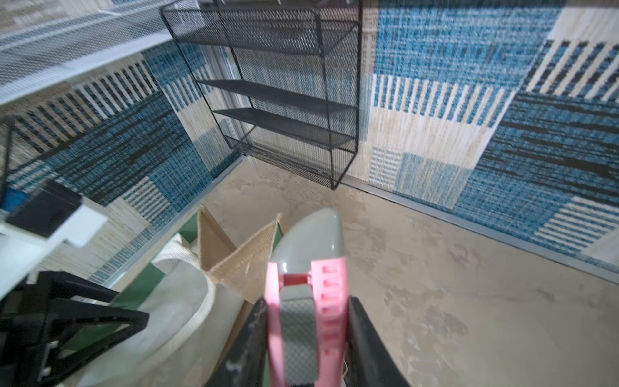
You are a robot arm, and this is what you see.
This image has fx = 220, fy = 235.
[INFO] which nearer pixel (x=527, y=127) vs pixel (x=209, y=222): pixel (x=209, y=222)
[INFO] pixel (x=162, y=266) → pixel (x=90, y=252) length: 42 cm
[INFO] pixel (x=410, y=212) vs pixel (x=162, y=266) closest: pixel (x=162, y=266)
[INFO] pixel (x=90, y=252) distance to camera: 50 cm
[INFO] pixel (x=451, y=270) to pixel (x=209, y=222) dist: 43 cm
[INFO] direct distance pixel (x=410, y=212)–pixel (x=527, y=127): 24 cm
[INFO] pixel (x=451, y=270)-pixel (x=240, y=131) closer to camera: pixel (x=451, y=270)
